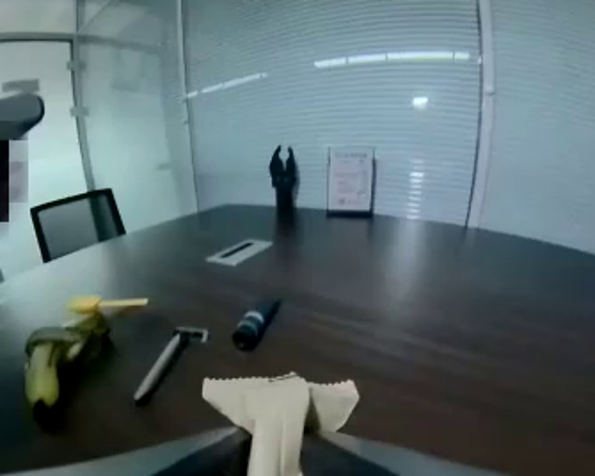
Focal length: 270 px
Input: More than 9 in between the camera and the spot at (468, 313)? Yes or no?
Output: yes
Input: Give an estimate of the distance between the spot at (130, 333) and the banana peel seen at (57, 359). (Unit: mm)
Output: 102 mm
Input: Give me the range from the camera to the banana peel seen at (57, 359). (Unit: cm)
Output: 21.0 cm
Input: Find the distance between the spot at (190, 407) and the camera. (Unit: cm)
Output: 19.5 cm
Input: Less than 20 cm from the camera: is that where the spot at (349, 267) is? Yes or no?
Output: no
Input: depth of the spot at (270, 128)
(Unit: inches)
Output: 45.4 in
